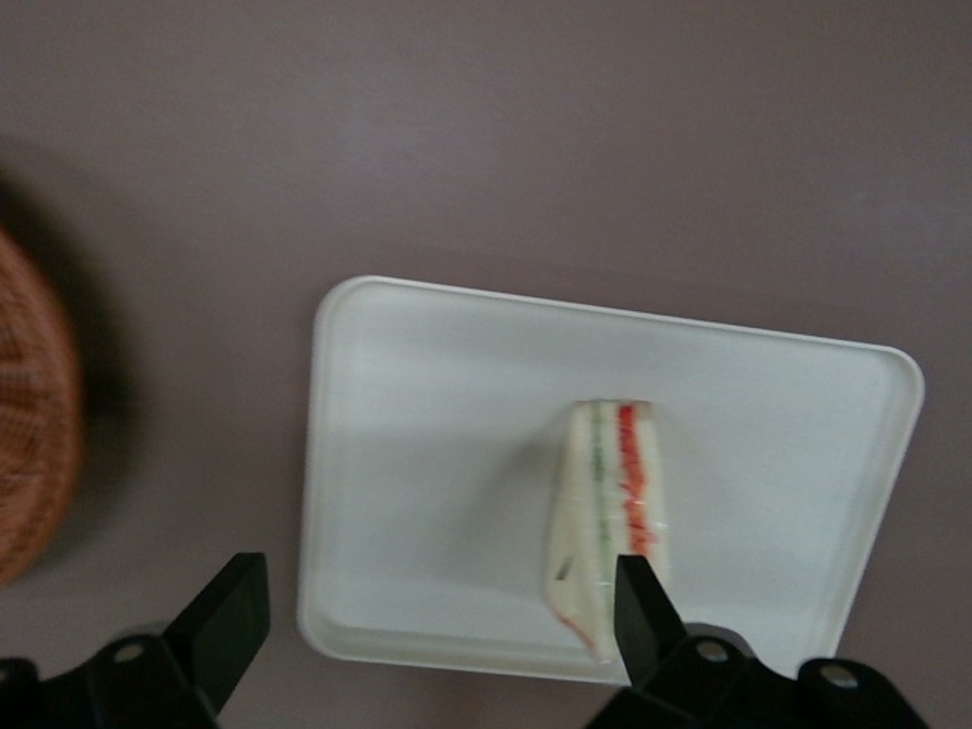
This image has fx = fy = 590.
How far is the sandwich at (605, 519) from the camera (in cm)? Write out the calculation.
Physical span ≈ 14.8 cm
Opposite edges: (605, 401), (605, 661)
Apparent span = 661 - 401 = 260 px
Distance = focal length · physical span / apparent span = 590 · 14.8 / 260 = 33.6 cm
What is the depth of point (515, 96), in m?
0.326
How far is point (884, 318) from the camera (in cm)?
36.4
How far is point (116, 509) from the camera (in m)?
0.381
